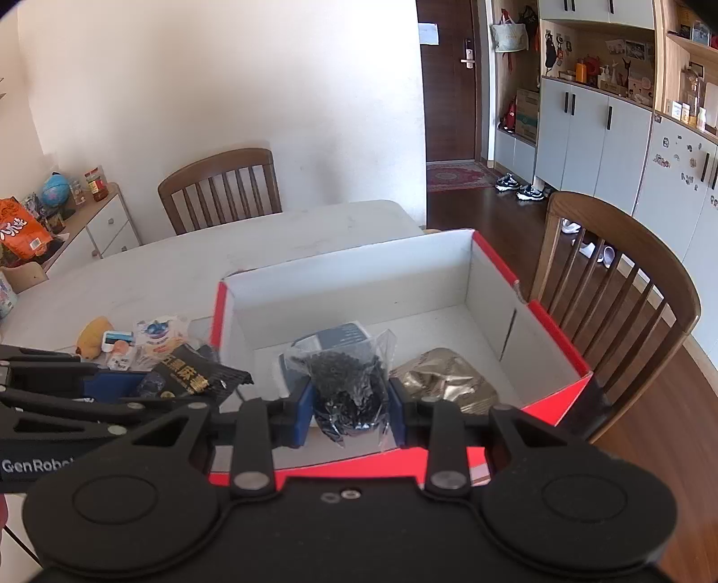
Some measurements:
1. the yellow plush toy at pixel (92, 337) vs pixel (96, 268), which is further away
pixel (96, 268)
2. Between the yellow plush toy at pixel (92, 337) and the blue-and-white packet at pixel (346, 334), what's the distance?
15.6 in
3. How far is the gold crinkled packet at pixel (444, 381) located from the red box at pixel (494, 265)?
4.9 in
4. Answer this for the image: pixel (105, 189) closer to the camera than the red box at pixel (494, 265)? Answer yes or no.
no
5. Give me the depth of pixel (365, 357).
5.9 in
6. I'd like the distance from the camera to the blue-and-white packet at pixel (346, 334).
12.6 in
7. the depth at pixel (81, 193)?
40.5 in
